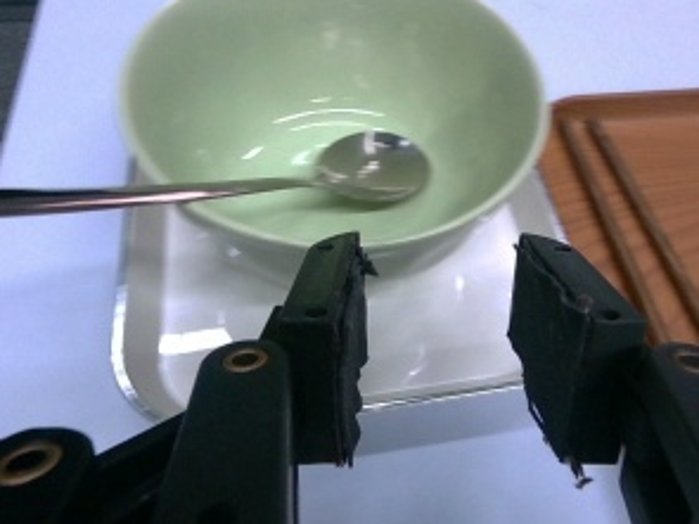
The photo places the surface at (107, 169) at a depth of 21.5 centimetres.
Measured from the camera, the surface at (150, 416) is 15.5 centimetres away.
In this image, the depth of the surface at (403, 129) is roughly 20.8 centimetres.
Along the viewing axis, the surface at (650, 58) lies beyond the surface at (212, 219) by 13.3 centimetres.
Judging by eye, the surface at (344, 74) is 20.2 centimetres from the camera.
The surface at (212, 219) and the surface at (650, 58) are 25.1 centimetres apart.
